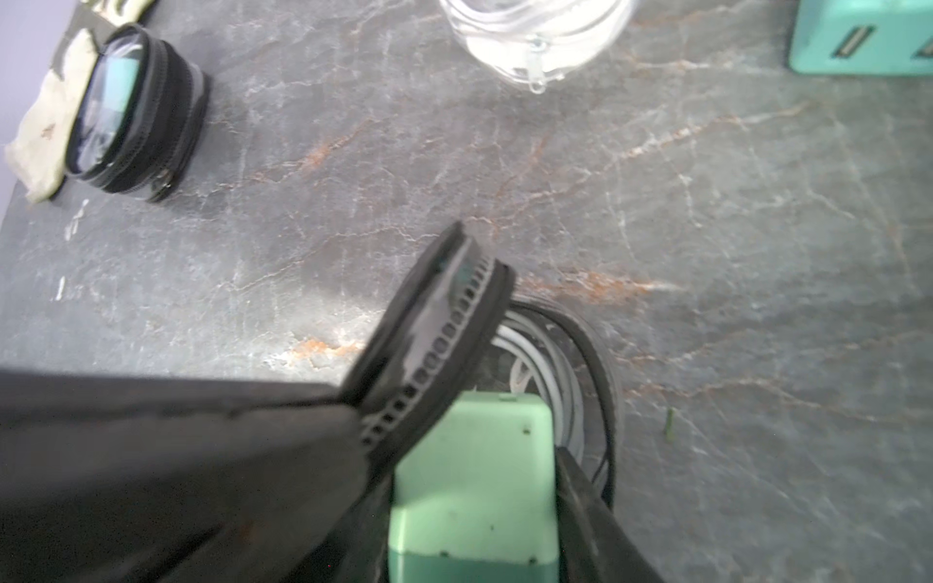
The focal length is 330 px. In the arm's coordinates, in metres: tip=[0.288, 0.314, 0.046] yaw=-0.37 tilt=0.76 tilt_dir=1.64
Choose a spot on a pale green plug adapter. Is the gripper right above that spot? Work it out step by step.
Pale green plug adapter: at (474, 484)
Spot straight below the gripper: (470, 469)
Gap right in the image ~ 0.010 m
Gap up in the image ~ 0.004 m
Image right, in the arm's axes = (cos(yaw), sin(yaw)) = (cos(-0.37), sin(-0.37)) = (0.932, -0.362)
Image up, in the arm's axes = (-sin(yaw), cos(yaw)) = (0.362, 0.932)
Move = gap right * image right + gap up * image up = 0.010 * (0.932, -0.362) + 0.004 * (0.362, 0.932) = (0.011, 0.000) m
Goal = tip + move = (0.288, 0.314) + (0.011, 0.000) = (0.299, 0.314) m
Length of the move = sqrt(0.011**2 + 0.000**2) = 0.011 m
Lined up (within 0.02 m)? 0.011 < 0.02, so yes
